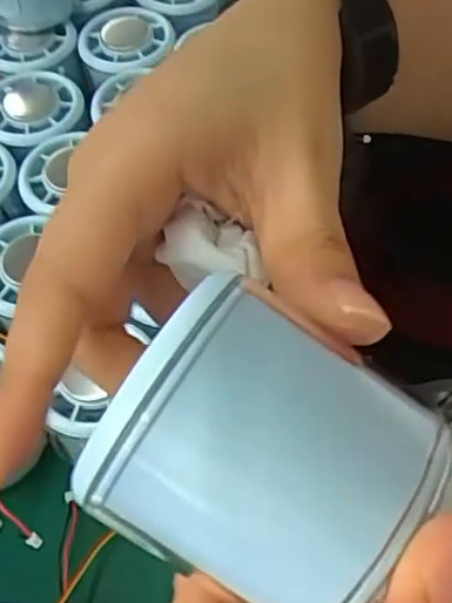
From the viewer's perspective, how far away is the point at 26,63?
41.3cm

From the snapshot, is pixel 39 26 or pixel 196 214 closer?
pixel 196 214

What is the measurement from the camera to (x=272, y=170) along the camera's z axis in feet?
0.577

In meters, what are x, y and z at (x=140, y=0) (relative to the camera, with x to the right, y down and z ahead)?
(-0.053, -0.184, 0.438)

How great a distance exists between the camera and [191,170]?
0.169 m

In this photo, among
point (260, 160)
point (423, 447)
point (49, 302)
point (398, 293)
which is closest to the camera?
point (423, 447)

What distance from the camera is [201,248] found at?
172 millimetres

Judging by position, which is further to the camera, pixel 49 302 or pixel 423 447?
pixel 49 302

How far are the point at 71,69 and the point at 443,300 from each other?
848 mm

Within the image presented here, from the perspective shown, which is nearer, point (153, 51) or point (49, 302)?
point (49, 302)

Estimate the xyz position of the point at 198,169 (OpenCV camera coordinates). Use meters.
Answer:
(-0.006, -0.032, 0.170)

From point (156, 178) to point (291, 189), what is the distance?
0.034 m

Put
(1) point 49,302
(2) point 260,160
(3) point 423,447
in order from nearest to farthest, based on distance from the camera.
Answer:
(3) point 423,447 → (1) point 49,302 → (2) point 260,160

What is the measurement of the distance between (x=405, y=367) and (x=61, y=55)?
0.873 m

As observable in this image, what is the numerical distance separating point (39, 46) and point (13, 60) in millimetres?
22

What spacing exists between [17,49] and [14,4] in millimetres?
27

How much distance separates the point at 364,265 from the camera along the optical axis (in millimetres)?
1081

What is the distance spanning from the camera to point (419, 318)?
114.0 centimetres

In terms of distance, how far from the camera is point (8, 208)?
37.3 centimetres

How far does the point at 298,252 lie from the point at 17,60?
322 millimetres

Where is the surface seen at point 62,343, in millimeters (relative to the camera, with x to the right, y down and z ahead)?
(-35, 9, 151)

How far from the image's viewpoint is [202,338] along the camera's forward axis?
0.123 metres

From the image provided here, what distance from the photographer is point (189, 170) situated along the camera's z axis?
0.552 ft
